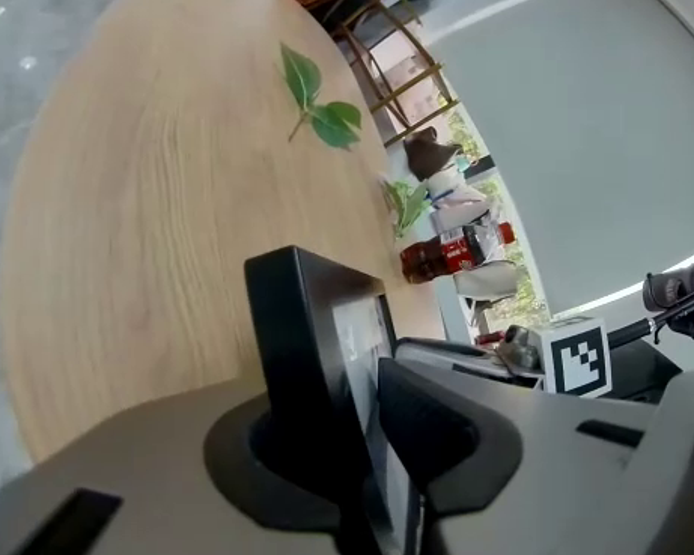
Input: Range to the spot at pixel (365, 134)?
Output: 39.1 centimeters
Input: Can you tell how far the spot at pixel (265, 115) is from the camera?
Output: 18.6 centimeters
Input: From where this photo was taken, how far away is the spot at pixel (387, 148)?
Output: 104.0 centimeters
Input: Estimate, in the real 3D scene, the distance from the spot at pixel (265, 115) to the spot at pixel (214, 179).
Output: 10.8 centimeters
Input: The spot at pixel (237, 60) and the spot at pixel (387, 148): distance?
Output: 103.0 centimeters
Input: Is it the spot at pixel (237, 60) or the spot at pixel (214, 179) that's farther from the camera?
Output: the spot at pixel (237, 60)
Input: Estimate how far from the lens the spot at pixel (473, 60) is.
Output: 86.7 centimeters
